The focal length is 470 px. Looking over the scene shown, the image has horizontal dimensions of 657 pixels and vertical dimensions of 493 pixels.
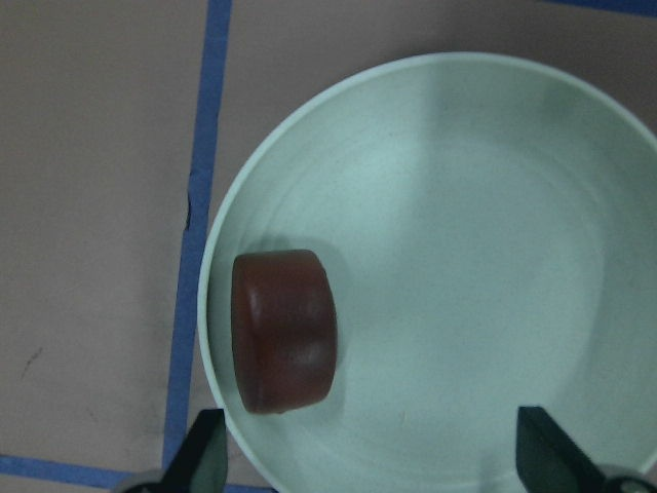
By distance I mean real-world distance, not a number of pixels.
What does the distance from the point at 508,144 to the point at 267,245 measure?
107 millimetres

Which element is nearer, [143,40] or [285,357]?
[285,357]

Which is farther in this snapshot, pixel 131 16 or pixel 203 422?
pixel 131 16

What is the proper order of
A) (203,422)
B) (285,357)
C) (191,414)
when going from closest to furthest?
(203,422) → (285,357) → (191,414)

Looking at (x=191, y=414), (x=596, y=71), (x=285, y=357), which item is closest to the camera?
(x=285, y=357)

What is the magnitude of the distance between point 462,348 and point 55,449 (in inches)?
7.65

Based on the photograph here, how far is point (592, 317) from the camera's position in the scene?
20.5 cm

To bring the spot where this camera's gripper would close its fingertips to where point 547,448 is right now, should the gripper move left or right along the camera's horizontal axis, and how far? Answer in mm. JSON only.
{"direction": "right", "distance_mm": 44}

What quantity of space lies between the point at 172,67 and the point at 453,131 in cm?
12.0

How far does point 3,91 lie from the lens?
7.97 inches

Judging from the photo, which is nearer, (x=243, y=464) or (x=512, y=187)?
(x=512, y=187)

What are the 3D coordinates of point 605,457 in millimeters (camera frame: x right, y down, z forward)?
(119, 93, 207)

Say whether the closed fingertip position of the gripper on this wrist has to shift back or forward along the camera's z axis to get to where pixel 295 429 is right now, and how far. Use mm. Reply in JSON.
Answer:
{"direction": "forward", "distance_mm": 45}

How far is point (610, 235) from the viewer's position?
198mm

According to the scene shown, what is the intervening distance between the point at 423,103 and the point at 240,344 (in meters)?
0.116

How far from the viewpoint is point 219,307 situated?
0.193 meters

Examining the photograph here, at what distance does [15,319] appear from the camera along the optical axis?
0.705ft

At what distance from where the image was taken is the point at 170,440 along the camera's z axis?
220 mm

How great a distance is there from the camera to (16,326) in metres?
0.215

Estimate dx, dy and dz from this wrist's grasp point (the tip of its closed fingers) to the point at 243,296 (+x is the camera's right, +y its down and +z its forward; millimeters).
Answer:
(-44, -40, 12)

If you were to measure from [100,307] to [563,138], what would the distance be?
21.0 cm

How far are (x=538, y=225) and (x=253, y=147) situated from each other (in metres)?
0.126

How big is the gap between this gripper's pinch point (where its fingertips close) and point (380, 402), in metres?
0.053

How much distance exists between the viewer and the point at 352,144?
18.9cm

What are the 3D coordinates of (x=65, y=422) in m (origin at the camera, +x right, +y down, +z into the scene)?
(-0.125, 0.083, 0.221)

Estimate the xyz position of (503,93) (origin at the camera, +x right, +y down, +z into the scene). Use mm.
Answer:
(65, -58, 182)

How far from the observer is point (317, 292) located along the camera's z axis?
0.178 m
